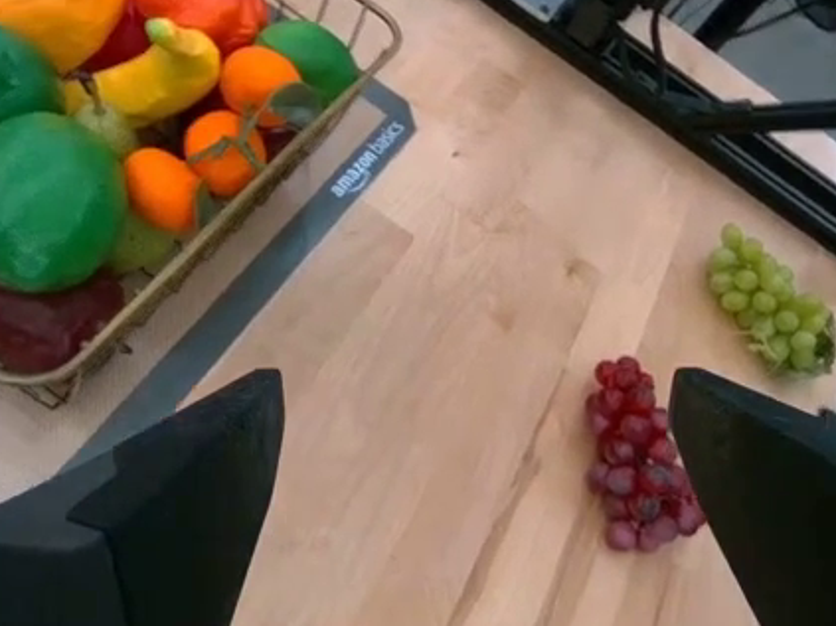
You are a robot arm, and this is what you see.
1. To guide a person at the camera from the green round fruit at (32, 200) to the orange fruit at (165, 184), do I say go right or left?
right
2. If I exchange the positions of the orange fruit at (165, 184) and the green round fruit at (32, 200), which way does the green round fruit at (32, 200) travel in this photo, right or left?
right
